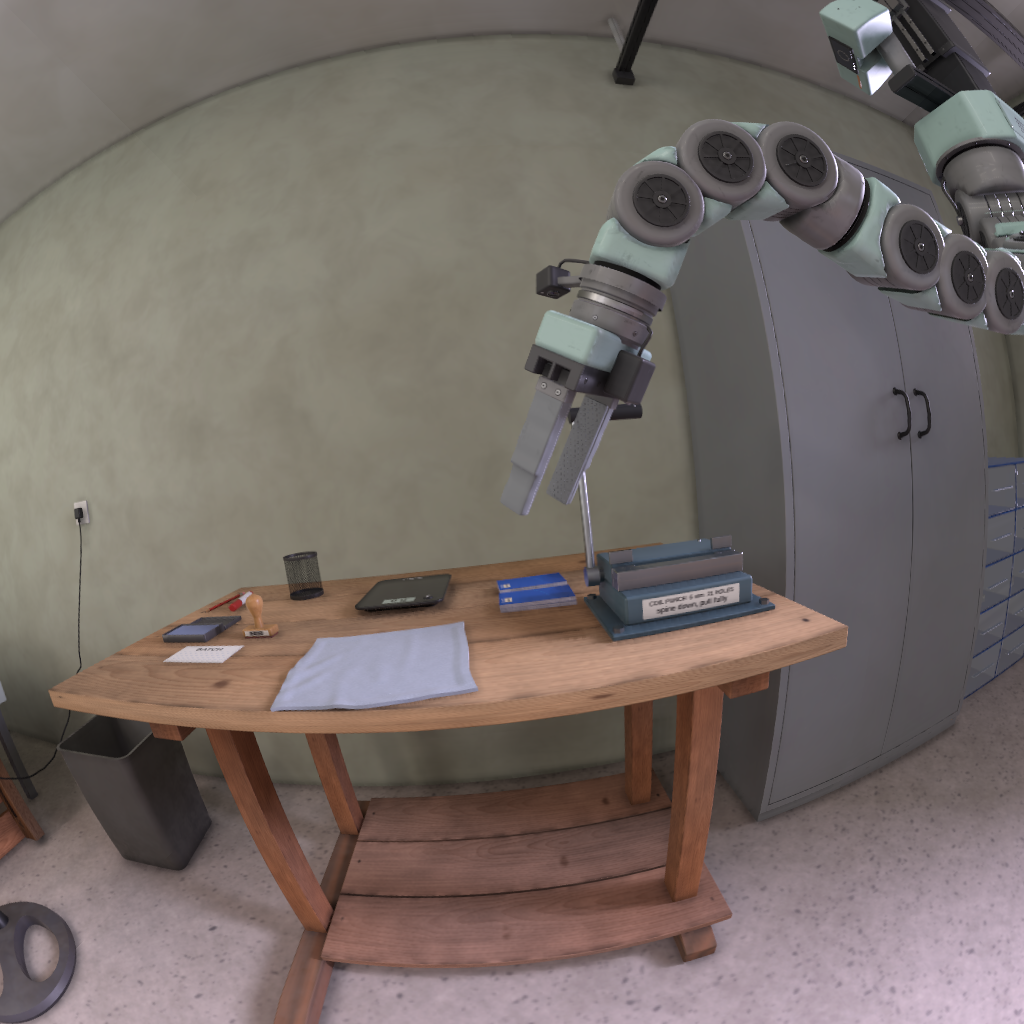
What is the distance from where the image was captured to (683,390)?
50.27 inches

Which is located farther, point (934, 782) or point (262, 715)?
point (934, 782)

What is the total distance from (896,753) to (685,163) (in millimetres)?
1636

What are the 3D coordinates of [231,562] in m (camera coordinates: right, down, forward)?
(-0.864, 0.155, 1.255)

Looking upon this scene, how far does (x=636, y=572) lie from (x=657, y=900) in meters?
0.756

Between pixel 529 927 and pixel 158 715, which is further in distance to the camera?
pixel 529 927

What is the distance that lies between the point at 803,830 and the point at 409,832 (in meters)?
1.055

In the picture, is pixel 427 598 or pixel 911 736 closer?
pixel 427 598

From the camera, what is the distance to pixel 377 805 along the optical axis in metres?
1.141

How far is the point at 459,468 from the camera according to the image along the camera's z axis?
1.266m

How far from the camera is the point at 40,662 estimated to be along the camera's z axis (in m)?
1.239

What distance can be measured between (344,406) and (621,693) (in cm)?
108.5

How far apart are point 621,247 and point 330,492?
1139mm

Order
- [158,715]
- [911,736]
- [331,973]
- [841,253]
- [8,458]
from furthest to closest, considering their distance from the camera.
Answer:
[8,458], [911,736], [331,973], [158,715], [841,253]

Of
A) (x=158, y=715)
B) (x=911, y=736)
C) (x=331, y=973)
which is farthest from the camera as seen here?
(x=911, y=736)

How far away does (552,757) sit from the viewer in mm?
1363

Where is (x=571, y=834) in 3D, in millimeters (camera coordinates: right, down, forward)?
(150, 814, 979)

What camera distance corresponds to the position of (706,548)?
0.680 m

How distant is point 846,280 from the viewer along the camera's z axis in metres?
0.819

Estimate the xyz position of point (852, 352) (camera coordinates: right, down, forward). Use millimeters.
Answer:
(787, -369, 836)

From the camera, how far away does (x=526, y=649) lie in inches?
23.26

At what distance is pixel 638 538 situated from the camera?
4.296ft

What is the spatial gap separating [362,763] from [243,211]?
6.177 ft
